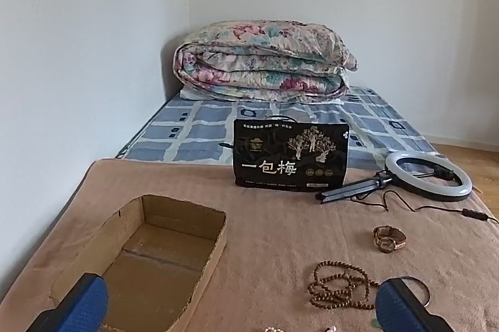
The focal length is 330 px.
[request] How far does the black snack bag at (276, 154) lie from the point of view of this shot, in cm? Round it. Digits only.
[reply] 66
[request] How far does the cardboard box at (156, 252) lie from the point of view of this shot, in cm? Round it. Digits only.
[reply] 51
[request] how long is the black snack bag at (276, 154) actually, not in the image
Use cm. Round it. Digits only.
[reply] 24
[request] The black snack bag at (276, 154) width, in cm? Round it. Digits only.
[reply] 15
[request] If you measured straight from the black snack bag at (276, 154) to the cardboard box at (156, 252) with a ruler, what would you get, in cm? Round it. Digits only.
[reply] 31
